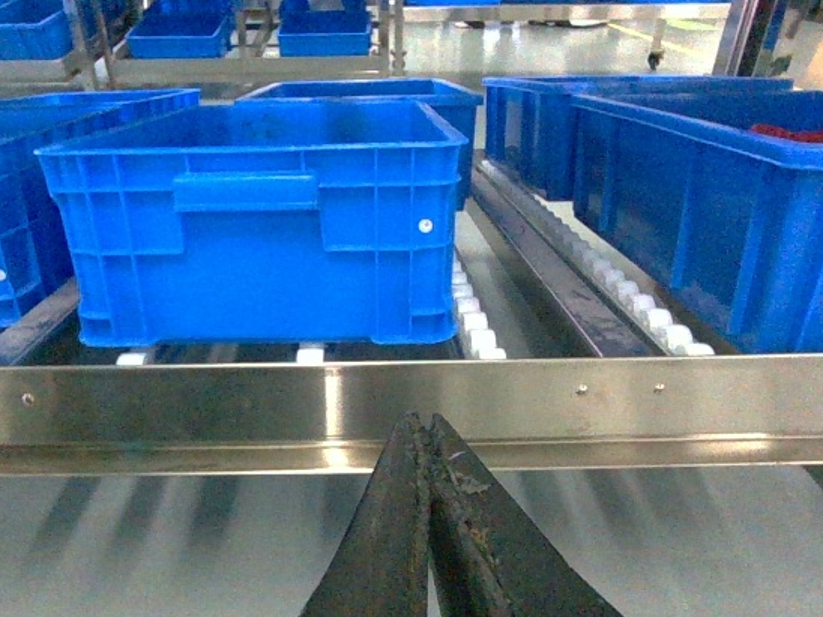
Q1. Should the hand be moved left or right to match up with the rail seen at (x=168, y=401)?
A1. Hmm, left.

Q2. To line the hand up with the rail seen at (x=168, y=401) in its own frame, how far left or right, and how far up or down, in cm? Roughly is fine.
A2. Move 16 cm to the left and 22 cm down.

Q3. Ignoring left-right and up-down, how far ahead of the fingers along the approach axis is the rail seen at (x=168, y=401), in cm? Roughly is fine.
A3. About 27 cm.

